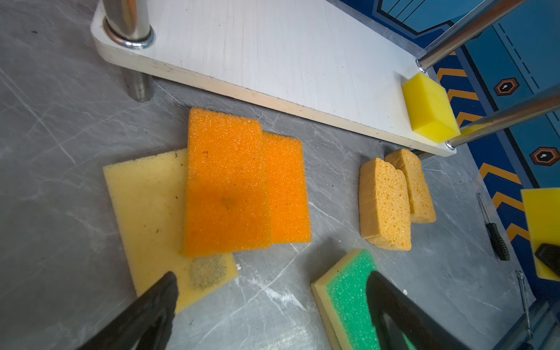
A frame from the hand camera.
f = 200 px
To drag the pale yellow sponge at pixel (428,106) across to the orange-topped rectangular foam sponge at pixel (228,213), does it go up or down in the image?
down

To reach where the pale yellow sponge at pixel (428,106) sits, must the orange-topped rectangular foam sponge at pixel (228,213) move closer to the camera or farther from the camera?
farther

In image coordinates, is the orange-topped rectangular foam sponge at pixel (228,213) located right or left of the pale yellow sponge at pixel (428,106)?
left

